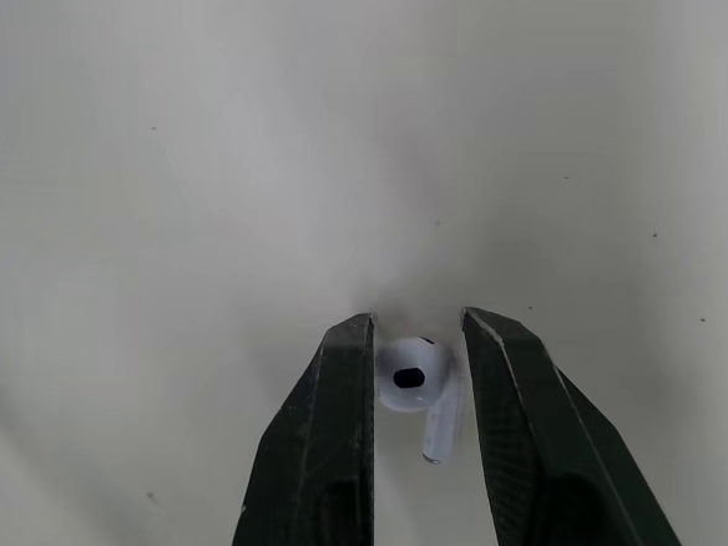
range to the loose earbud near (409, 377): 11 cm
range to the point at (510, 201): 10 cm
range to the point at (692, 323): 11 cm
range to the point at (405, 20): 9 cm
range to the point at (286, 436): 7 cm
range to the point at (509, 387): 7 cm
